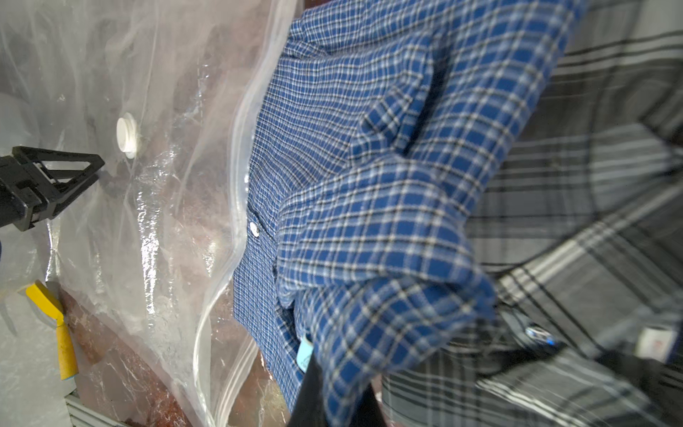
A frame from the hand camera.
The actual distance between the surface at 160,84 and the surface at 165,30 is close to 58 mm.
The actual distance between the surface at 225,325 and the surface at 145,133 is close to 273 mm.
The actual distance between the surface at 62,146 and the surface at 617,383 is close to 746 mm.
